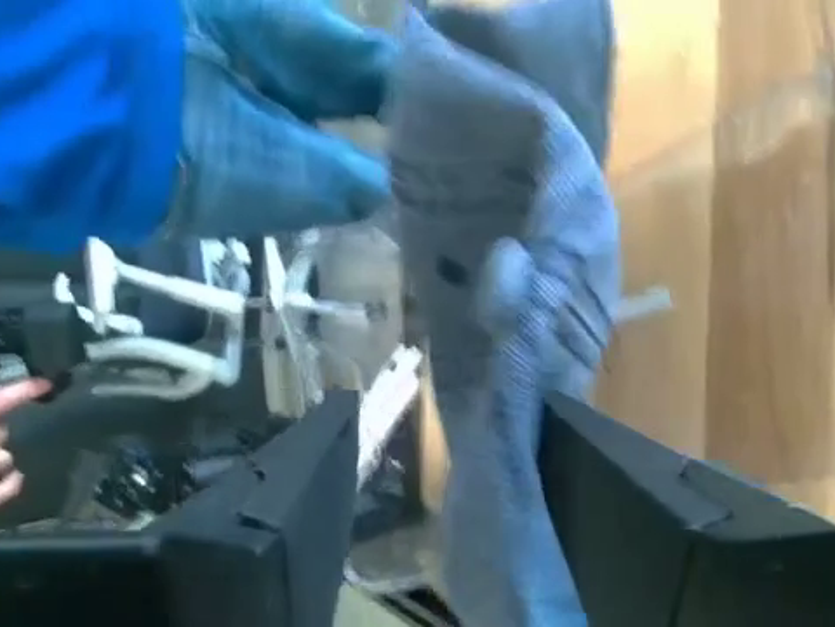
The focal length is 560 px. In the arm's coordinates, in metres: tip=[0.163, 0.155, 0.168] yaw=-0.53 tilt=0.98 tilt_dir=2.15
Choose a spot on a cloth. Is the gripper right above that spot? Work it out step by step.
Cloth: at (501, 77)
Going straight down, the gripper lands at: (483, 405)
Gap right in the picture ≈ 0.008 m
Gap up in the picture ≈ 0.063 m
Picture right, in the arm's axes = (cos(yaw), sin(yaw)) = (cos(-0.53), sin(-0.53)) = (0.863, -0.506)
Picture up, in the arm's axes = (-sin(yaw), cos(yaw)) = (0.506, 0.863)
Move = gap right × picture right + gap up × picture up = 0.008 × (0.863, -0.506) + 0.063 × (0.506, 0.863) = (0.039, 0.050) m
New position = tip + move = (0.163, 0.155) + (0.039, 0.050) = (0.202, 0.205) m
Length of the move = √(0.039² + 0.050²) = 0.063 m
Lined up (within 0.02 m)? 0.063 ≥ 0.02, so no
